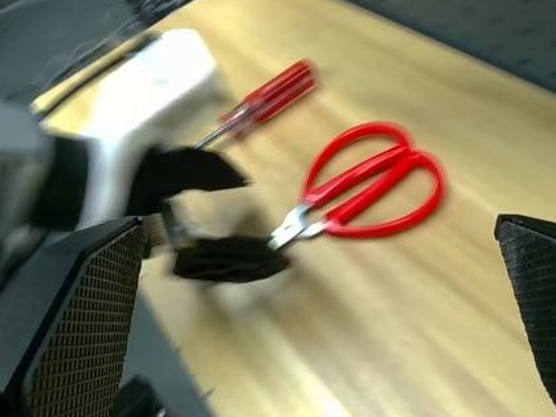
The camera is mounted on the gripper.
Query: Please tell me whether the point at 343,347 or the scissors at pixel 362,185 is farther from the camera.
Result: scissors at pixel 362,185
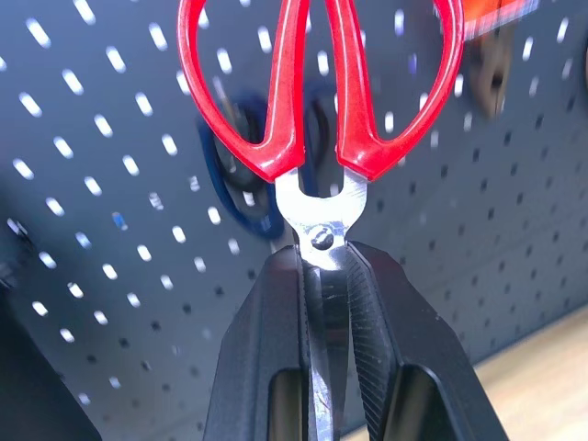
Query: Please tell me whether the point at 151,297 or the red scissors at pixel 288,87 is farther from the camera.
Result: point at 151,297
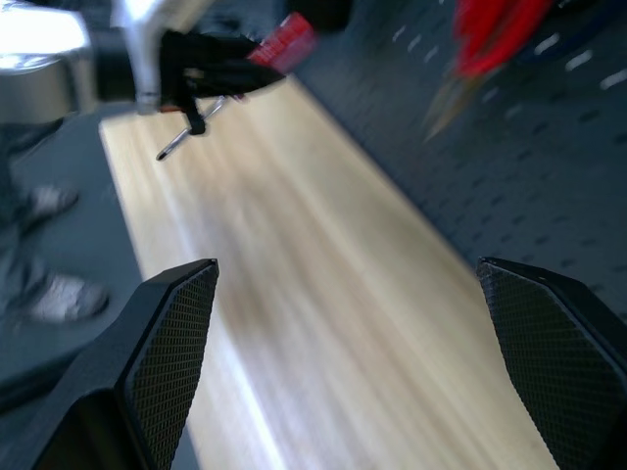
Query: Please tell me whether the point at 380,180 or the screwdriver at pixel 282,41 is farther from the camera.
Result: point at 380,180
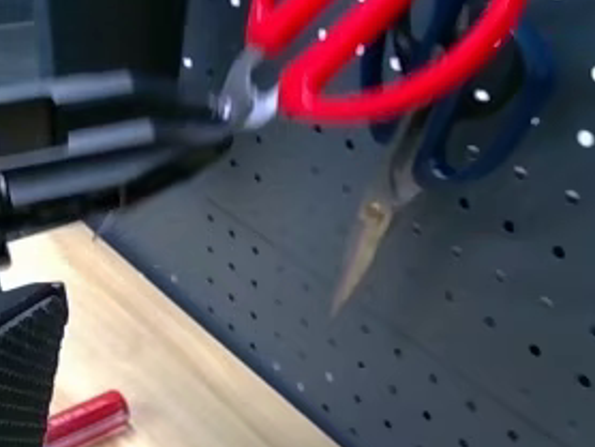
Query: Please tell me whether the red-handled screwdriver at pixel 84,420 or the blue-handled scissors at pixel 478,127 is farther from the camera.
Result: red-handled screwdriver
